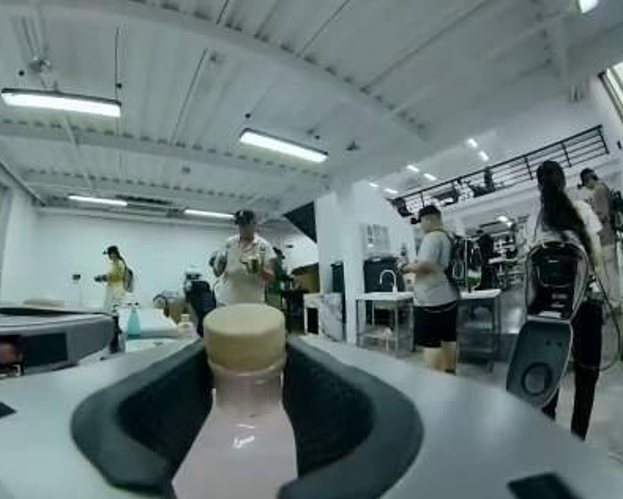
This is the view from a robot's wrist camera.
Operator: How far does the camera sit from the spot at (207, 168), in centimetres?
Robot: About 338.9 cm
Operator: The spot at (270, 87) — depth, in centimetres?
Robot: About 193.8 cm
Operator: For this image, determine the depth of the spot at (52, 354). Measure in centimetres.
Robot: About 8.9 cm
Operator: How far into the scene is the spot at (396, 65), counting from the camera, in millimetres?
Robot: About 1846 mm
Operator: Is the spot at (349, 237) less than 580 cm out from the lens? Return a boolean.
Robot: True
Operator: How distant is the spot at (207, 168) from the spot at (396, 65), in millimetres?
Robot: About 2949 mm
